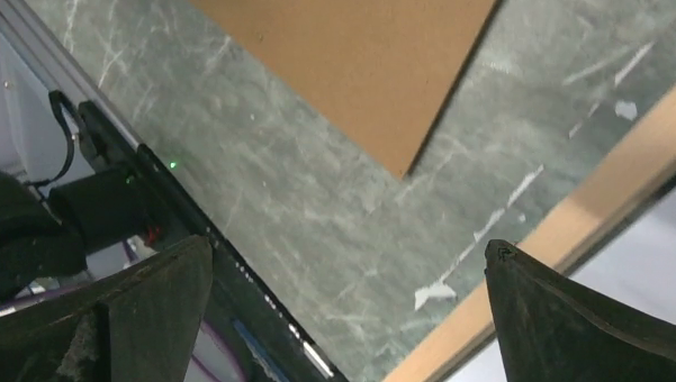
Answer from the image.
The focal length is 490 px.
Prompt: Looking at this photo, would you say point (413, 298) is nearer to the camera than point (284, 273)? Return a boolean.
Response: True

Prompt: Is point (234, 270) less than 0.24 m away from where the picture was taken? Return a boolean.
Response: False

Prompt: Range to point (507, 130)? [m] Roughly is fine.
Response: 0.19 m

